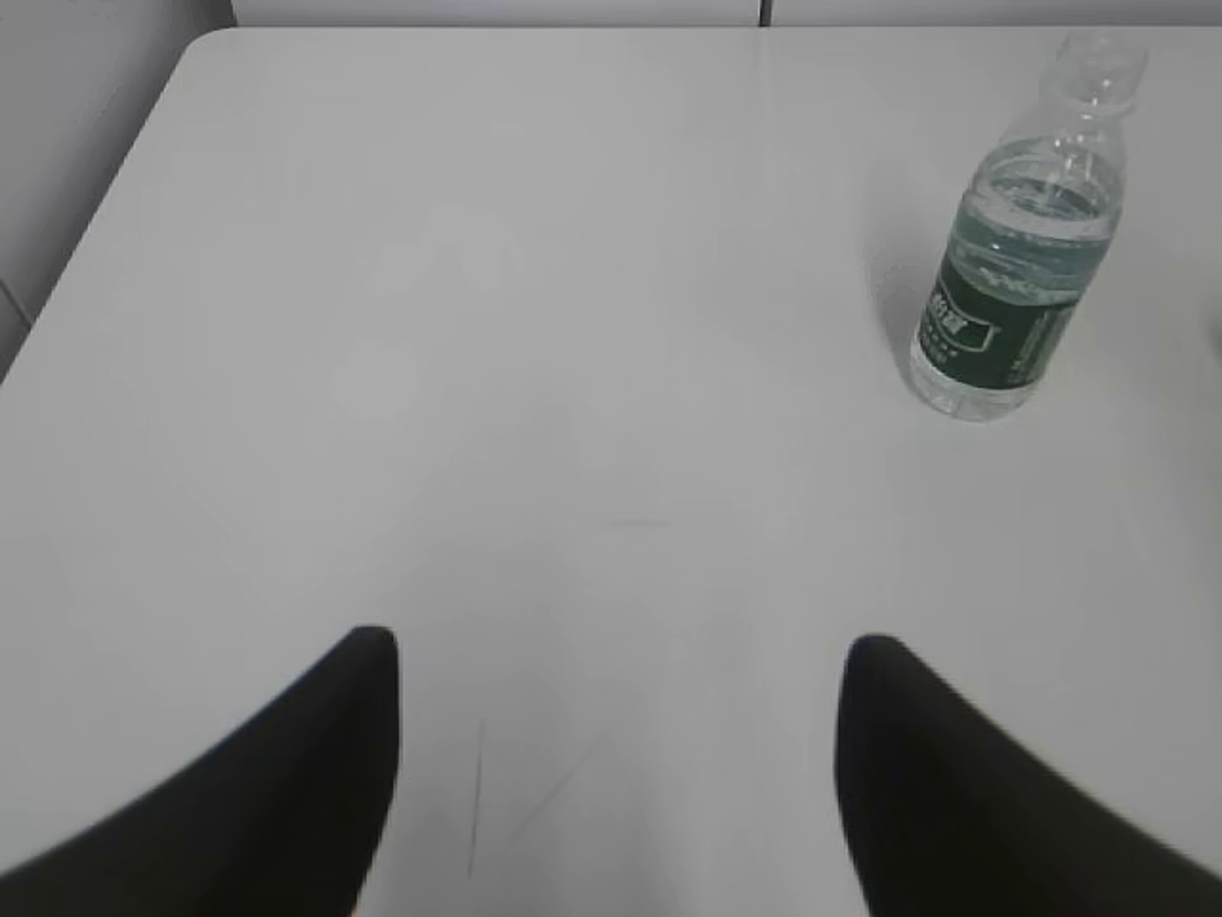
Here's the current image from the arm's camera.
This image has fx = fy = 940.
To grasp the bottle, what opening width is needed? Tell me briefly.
To grasp the bottle, the gripper must open about 6.0 centimetres.

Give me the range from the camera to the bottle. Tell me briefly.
The distance from the camera to the bottle is 37.5 centimetres.

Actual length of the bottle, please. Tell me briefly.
Measured end to end, the bottle is approximately 16.6 centimetres.

